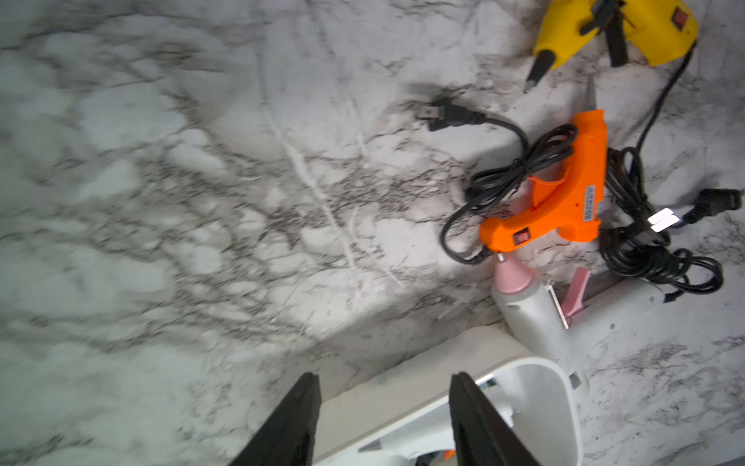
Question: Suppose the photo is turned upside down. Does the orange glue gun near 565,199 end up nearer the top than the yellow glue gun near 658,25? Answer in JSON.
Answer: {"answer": "yes"}

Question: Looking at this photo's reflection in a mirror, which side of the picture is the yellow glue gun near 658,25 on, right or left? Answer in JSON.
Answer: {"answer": "left"}

